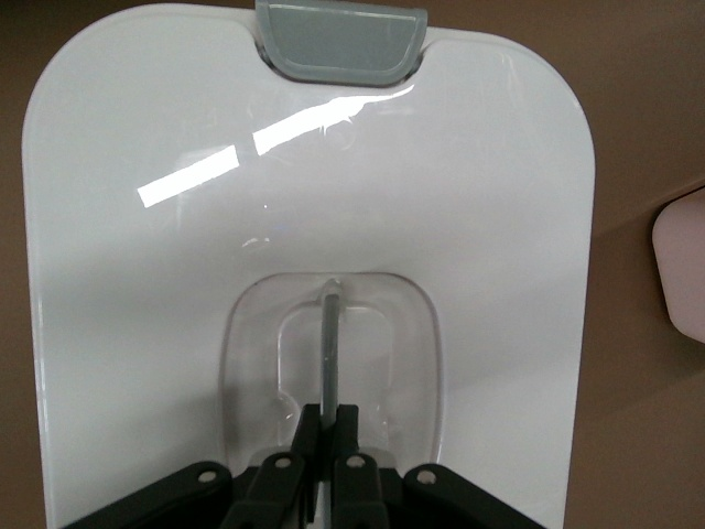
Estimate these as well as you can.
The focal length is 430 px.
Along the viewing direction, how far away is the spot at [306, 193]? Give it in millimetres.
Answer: The depth is 165 mm.
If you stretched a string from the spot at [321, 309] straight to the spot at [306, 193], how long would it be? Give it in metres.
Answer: Best guess: 0.049 m.
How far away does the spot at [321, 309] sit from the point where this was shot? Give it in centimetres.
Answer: I'd say 18.0 cm.
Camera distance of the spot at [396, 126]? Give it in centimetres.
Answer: Close to 16.8 cm.
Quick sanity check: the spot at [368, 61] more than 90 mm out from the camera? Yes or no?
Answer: yes
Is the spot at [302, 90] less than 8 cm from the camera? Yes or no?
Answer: no
